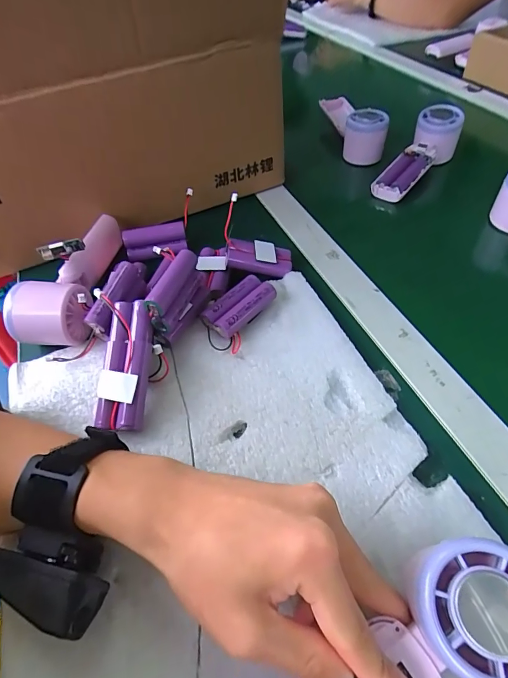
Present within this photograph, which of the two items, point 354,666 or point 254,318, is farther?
point 254,318

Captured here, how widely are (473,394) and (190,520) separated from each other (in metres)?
0.24

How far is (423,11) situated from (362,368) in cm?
112.6

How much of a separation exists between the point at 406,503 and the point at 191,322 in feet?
0.72

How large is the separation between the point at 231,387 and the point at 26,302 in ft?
0.64

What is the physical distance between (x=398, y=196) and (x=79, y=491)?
461 mm

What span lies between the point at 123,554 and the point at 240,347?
0.554 feet

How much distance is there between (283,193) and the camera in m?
0.52

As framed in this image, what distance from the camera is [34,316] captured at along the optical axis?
336 millimetres

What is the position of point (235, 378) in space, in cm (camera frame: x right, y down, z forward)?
(-1.5, 3.2, 31.8)

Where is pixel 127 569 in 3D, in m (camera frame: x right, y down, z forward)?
(-0.076, 0.137, 0.232)

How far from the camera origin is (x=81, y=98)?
1.209 feet

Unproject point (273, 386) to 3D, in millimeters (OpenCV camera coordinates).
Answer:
(16, 38, 309)

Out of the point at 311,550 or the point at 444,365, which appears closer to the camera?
the point at 311,550

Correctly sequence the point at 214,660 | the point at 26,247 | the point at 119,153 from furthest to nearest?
the point at 119,153 → the point at 26,247 → the point at 214,660

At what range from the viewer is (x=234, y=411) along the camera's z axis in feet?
0.97

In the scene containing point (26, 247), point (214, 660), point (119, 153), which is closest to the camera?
point (214, 660)

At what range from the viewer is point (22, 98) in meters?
0.33

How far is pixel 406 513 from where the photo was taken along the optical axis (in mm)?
241

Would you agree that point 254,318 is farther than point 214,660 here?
Yes

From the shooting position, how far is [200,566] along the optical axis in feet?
0.56

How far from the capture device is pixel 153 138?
451 millimetres

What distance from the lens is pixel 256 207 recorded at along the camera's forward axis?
0.48 metres
